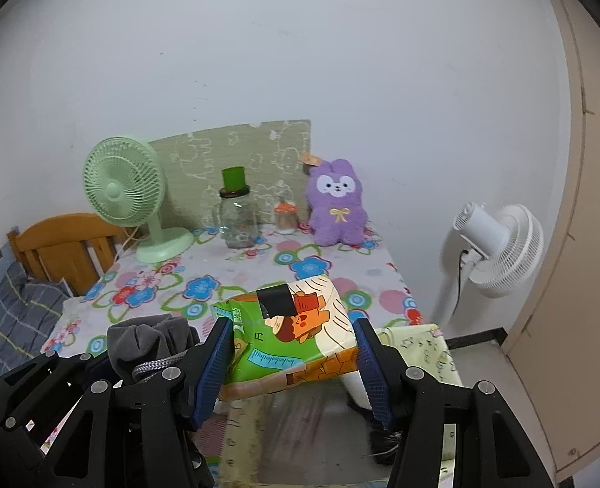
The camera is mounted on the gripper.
How far is pixel x=360, y=161 from where the picture was taken (cm)? A rough figure will do. Format: JSON
Answer:
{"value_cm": 64}
Which is closer: the open pale yellow storage box at x=439, y=355, the pouch at x=149, y=339? Format: JSON
Answer:
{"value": "pouch"}
Determine the distance from the pouch at x=149, y=339 to the soft tissue pack at x=295, y=327. [cm] A rough figure will do. Format: JSON
Answer:
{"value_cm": 7}
How far from the camera would you say the white floor fan at x=498, y=247 is (cm)? A rough figure will do. Format: JSON
Answer:
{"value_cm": 54}
Compare the depth of pixel x=346, y=324 and pixel x=308, y=58; which is closer to the camera? Format: JSON
Answer:
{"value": "pixel x=346, y=324"}
